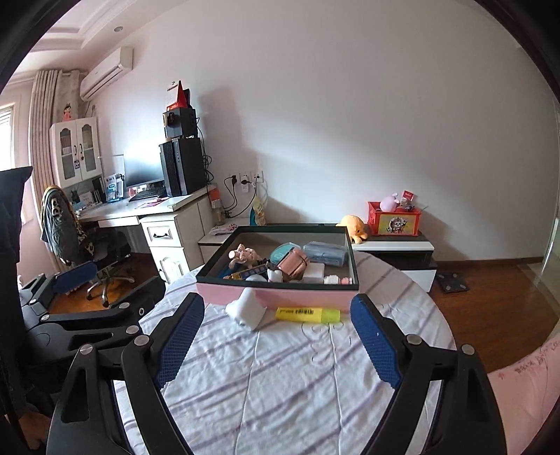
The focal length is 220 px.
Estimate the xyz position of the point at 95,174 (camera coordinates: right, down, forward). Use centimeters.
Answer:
(-196.0, -70.9, 166.0)

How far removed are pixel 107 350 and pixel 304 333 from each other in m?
0.28

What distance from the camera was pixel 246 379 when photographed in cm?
23.4

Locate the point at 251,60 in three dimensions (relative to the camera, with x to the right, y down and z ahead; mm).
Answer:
(-169, -1253, 1117)

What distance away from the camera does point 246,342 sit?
0.29 m

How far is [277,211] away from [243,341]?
1299mm

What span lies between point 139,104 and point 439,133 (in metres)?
2.45

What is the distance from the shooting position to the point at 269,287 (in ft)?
1.10

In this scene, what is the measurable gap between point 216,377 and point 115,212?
1.53m

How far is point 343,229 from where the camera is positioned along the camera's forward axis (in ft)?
1.67

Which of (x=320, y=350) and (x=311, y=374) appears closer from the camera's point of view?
(x=311, y=374)

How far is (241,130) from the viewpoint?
134.9 centimetres

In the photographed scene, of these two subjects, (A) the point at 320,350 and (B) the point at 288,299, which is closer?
(A) the point at 320,350

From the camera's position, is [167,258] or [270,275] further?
[167,258]

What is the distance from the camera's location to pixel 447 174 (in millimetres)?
1148

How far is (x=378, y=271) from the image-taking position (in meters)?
0.41

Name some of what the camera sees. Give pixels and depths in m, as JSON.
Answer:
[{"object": "low cabinet", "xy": [396, 245], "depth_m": 1.122}, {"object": "yellow highlighter", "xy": [308, 314], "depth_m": 0.320}]

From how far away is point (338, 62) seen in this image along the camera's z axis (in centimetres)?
102.6
